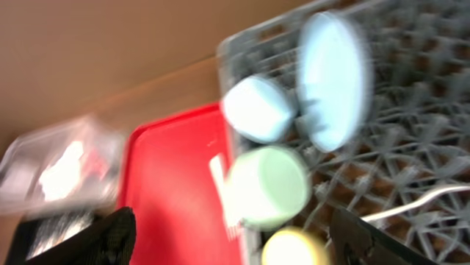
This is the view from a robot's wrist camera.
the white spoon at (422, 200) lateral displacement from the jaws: right 25.5 cm
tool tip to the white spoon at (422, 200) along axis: 18.1 cm
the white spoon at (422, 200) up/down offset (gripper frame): down 14.5 cm
